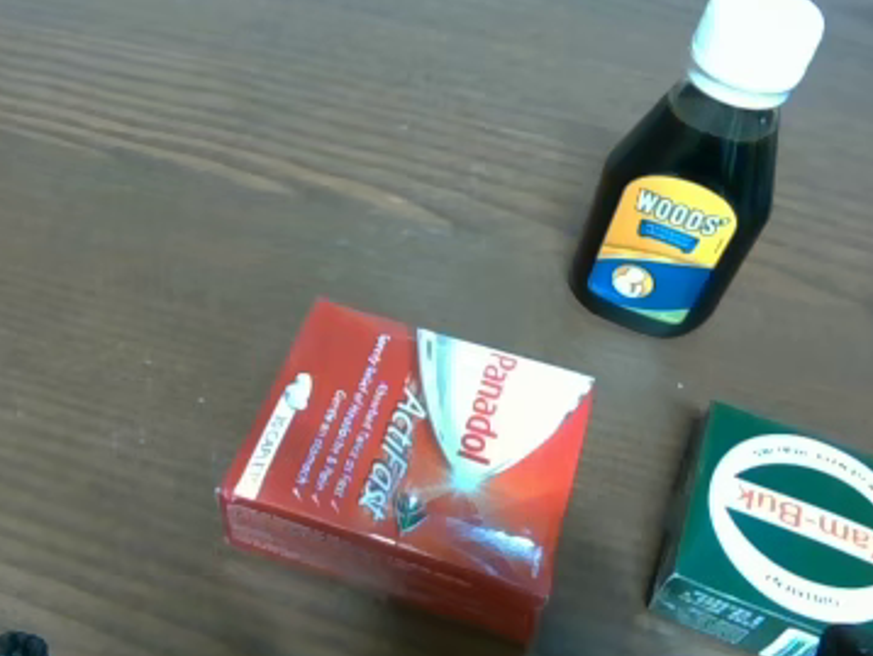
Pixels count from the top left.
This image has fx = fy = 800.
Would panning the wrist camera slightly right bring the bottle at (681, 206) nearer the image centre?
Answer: yes
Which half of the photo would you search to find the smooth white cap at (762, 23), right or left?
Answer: right
